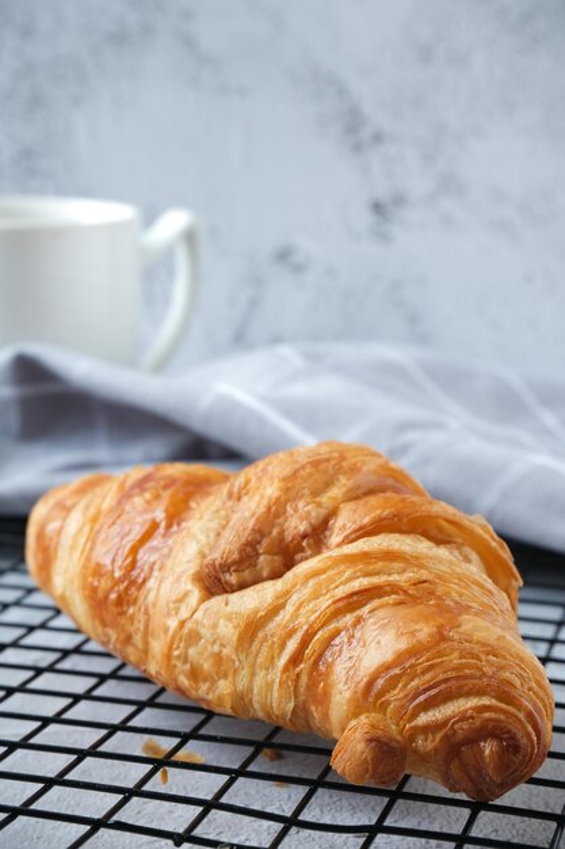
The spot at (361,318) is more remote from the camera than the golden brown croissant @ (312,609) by 496 millimetres.
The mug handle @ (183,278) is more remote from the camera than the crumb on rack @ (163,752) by 370 millimetres.
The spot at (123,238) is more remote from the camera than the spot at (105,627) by 255 millimetres.
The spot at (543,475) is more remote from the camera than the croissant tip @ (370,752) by 195 millimetres.
